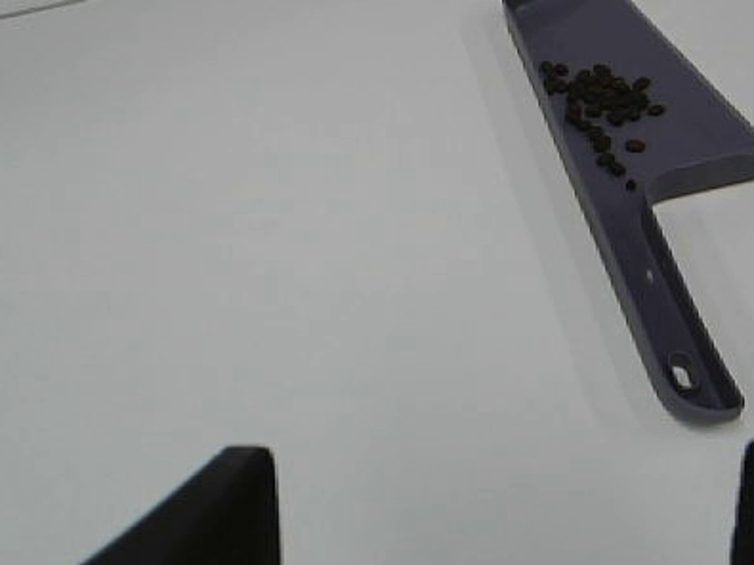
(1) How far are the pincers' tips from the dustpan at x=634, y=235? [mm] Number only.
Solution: 378
